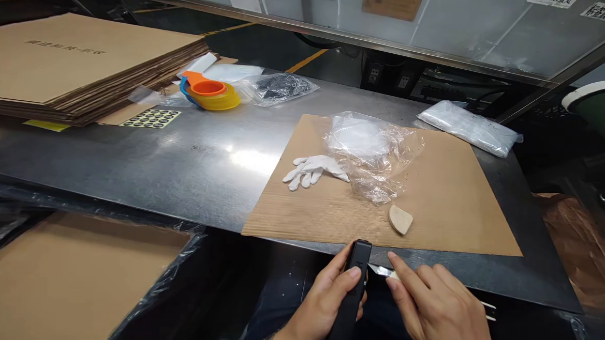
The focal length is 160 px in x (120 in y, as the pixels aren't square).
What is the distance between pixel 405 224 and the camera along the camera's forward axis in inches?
11.02

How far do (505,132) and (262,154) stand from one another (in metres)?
0.73

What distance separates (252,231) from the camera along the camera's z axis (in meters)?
0.34

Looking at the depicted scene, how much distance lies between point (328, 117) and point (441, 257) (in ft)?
1.74

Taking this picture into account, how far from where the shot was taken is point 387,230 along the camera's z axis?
0.973 feet

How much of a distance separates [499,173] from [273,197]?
0.60m

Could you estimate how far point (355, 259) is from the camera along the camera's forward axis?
0.20 metres

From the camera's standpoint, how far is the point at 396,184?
0.32 m

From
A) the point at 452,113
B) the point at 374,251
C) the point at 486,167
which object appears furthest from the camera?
the point at 452,113

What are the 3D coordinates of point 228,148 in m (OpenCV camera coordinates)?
(-0.167, -0.071, 0.468)

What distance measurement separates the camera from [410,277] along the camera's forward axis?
16.5 centimetres

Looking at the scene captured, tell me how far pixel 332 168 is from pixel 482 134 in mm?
492

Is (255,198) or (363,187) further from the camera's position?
(255,198)

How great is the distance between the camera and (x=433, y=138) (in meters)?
0.42

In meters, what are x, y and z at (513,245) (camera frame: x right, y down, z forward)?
(0.431, 0.216, 0.238)

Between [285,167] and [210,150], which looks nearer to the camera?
[285,167]

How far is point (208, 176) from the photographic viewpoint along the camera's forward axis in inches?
16.91

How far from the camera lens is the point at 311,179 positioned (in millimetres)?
379

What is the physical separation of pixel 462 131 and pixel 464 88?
1.46 meters

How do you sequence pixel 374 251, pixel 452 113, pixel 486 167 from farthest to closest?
pixel 452 113 > pixel 486 167 > pixel 374 251

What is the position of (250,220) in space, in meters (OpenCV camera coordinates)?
(-0.090, 0.123, 0.355)

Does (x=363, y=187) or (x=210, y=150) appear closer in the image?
(x=363, y=187)

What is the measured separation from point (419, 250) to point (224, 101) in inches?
27.10
